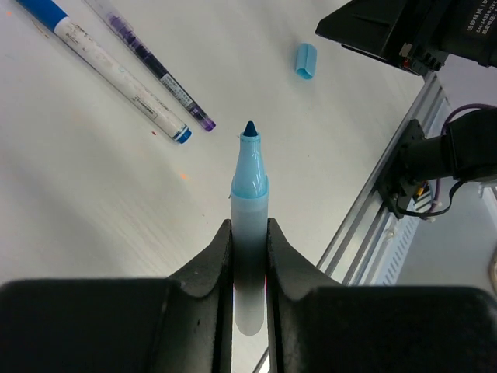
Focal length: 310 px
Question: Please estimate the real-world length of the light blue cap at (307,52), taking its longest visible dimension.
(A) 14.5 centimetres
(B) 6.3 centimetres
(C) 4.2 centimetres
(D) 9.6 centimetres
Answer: C

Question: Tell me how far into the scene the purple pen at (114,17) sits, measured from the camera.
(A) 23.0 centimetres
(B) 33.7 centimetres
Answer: A

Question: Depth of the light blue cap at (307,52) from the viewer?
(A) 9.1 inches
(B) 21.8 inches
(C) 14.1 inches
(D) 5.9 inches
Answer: C

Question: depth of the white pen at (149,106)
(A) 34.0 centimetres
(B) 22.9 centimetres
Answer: B

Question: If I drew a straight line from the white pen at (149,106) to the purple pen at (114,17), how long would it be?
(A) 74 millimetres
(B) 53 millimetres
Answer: A

